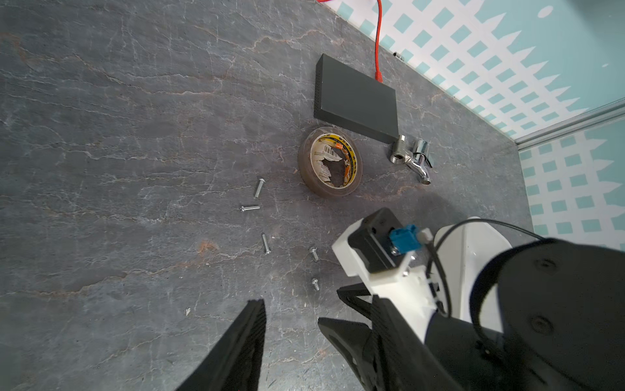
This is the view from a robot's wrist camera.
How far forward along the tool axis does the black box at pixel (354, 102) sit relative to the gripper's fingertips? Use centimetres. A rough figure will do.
32
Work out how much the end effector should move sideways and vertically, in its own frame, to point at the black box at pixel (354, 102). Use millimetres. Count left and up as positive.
(-66, 46)
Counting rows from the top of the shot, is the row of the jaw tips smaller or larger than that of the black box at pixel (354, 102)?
larger
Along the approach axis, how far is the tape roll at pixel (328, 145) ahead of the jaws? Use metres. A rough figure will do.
0.26
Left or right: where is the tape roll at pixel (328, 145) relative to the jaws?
right
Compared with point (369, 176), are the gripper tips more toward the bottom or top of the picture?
bottom
